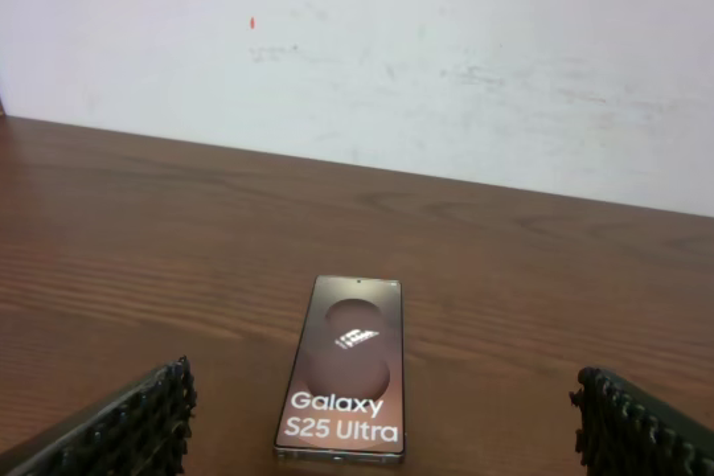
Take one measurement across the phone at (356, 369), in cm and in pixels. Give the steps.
Actual size ≈ 7.3 cm
Edges: (294, 366), (402, 372)
Apparent size = √((402 − 294)² + (372 − 366)²) = 108 px
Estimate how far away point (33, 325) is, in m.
0.294
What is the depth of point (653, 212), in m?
0.627
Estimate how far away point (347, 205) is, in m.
0.507
